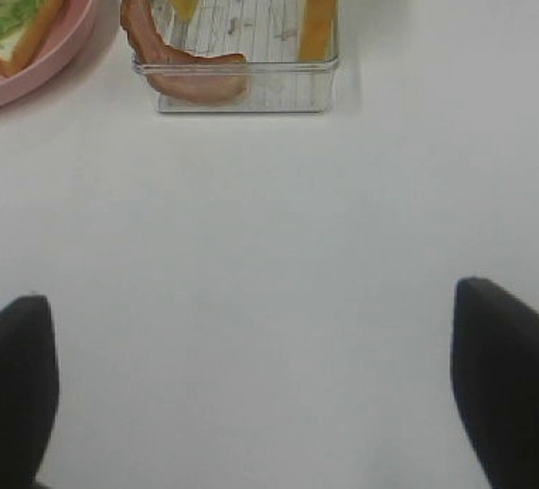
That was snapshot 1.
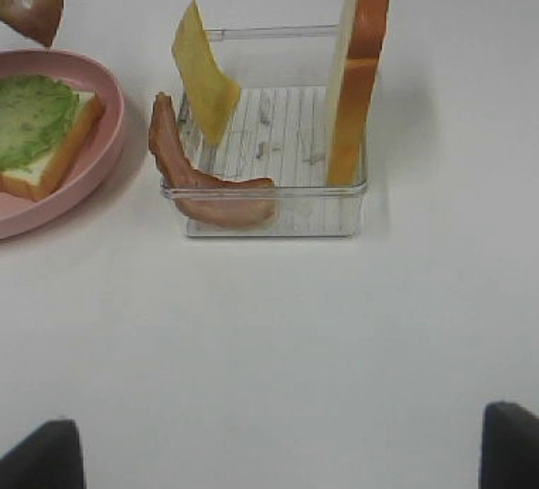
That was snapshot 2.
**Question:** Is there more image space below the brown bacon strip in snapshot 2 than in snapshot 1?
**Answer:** No

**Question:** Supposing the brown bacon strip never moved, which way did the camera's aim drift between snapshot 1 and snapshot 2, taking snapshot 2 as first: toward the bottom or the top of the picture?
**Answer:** The bottom

